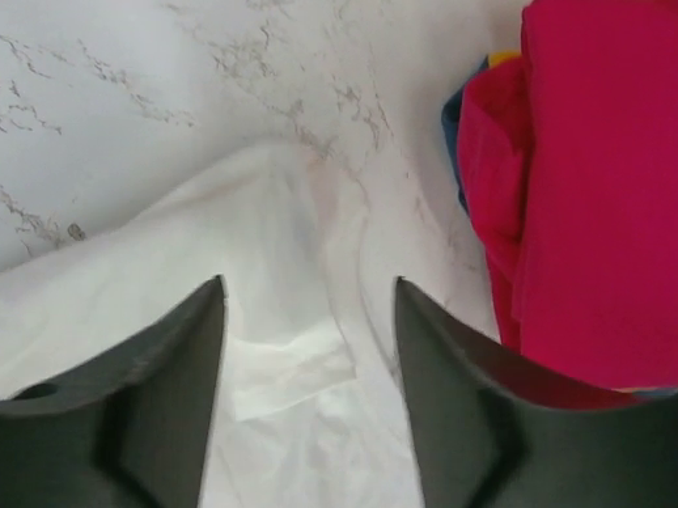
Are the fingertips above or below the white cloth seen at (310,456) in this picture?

In the picture, the fingertips are above the white cloth seen at (310,456).

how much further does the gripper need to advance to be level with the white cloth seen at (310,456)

I'd say 0.017 m.

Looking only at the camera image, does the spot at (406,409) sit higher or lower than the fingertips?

The spot at (406,409) is lower in the camera image.

